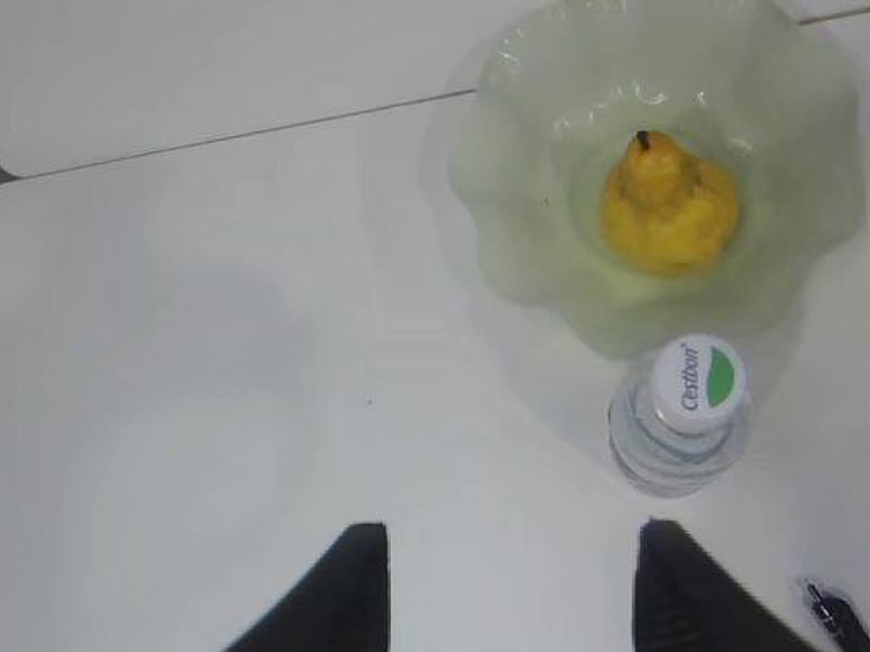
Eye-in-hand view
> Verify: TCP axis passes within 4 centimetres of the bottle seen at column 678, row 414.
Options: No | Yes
No
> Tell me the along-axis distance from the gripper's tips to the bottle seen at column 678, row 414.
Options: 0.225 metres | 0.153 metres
0.153 metres
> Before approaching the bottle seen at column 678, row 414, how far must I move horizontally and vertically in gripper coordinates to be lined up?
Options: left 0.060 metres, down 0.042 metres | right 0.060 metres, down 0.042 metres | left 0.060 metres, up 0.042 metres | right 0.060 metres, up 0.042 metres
right 0.060 metres, down 0.042 metres
